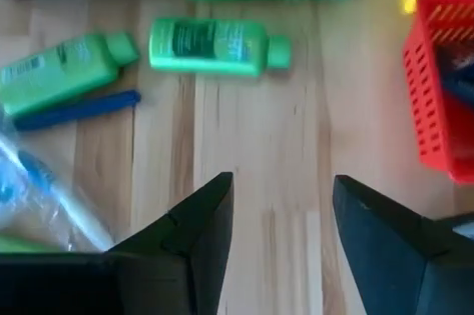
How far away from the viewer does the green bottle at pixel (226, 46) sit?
0.220 metres.
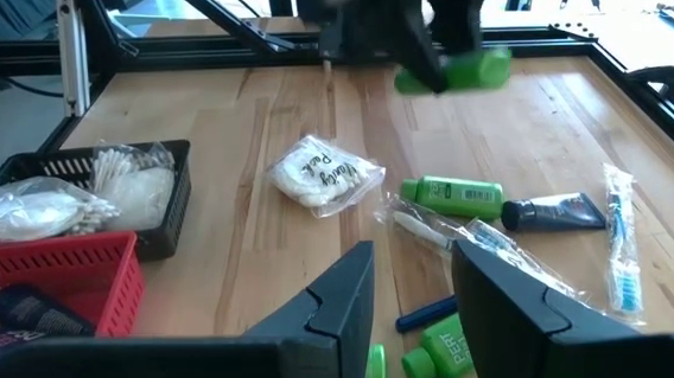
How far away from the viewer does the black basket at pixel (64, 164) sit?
0.347 metres.
